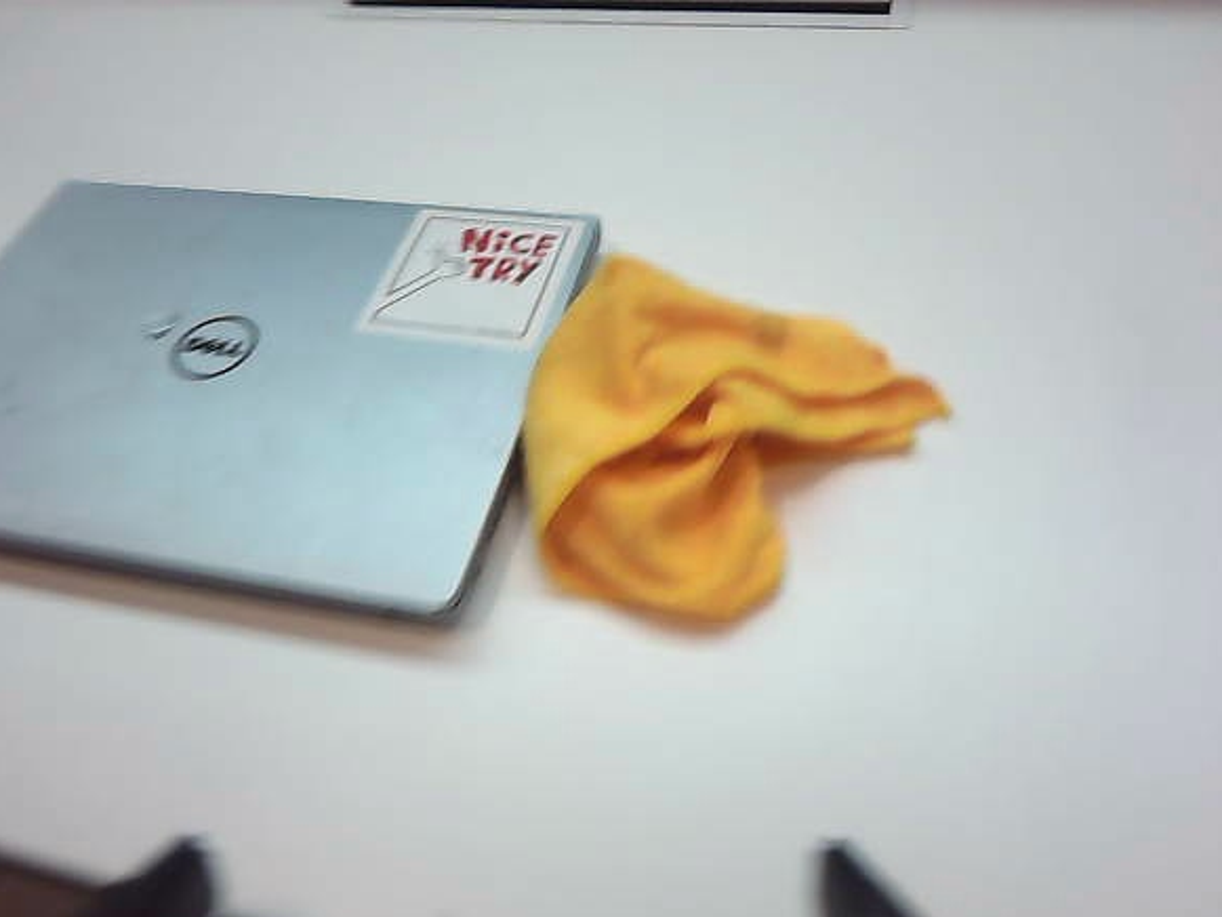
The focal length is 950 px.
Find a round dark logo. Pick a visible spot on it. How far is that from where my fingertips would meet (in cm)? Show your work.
Where the fingertips would meet: pixel (517, 874), depth ≈ 9.6 cm
Round dark logo: pixel (219, 345), depth ≈ 45.6 cm
Forward = object depth − fingertip depth = 45.6 − 9.6 = 36.0 cm
Right of the fingertips ≈ -17.5 cm
Down from the fingertips ≈ -11.1 cm
Straight-line distance = √(forward² + right² + down²) = √(36.0² + (-17.5)² + (-11.1)²) = 41.5 cm
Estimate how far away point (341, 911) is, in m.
0.320
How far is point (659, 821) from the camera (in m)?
0.325
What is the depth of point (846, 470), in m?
0.399
